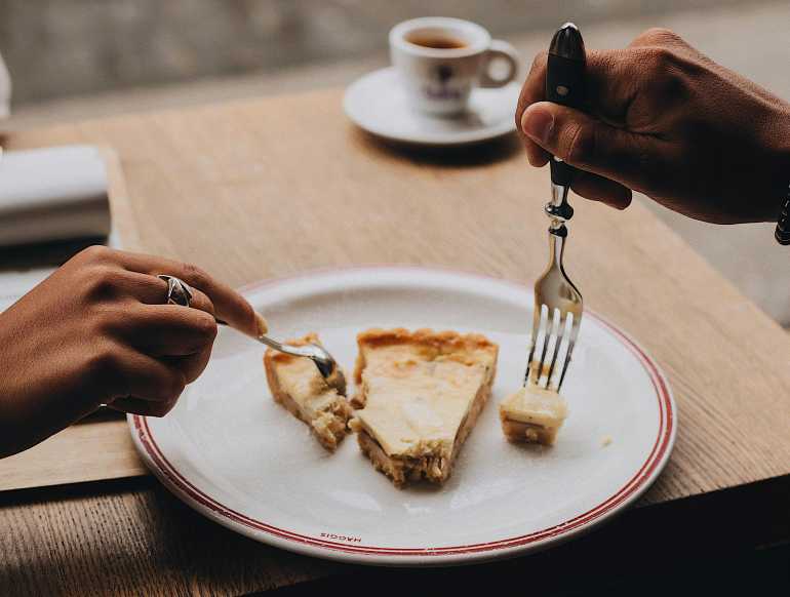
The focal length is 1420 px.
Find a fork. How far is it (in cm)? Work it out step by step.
Location: (558, 210)
Edge pixels: (549, 389), (567, 23)
Span in pixels = √((567 − 549)² + (389 − 23)²) = 366 px
Physical span ≈ 18.4 cm
Depth = focal length × physical span ÷ span in pixels = 1420 × 18.4 ÷ 366 = 71.4 cm
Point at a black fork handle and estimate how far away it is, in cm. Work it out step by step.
Location: (566, 84)
Edge pixels: (562, 185), (568, 23)
Span in pixels = √((568 − 562)² + (185 − 23)²) = 162 px
Physical span ≈ 7.5 cm
Depth = focal length × physical span ÷ span in pixels = 1420 × 7.5 ÷ 162 = 65.7 cm
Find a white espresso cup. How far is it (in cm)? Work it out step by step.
Location: (448, 62)
Edge pixels: (390, 55), (517, 68)
Span in pixels = √((517 − 390)² + (68 − 55)²) = 128 px
Physical span ≈ 9.1 cm
Depth = focal length × physical span ÷ span in pixels = 1420 × 9.1 ÷ 128 = 101.0 cm
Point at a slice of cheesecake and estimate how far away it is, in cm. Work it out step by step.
Location: (420, 398)
Edge pixels: (387, 474), (446, 332)
Span in pixels = √((446 − 387)² + (474 − 332)²) = 154 px
Physical span ≈ 7.6 cm
Depth = focal length × physical span ÷ span in pixels = 1420 × 7.6 ÷ 154 = 70.1 cm
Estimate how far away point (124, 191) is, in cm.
91.6
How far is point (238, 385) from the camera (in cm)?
73.4
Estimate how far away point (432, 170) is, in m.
0.971
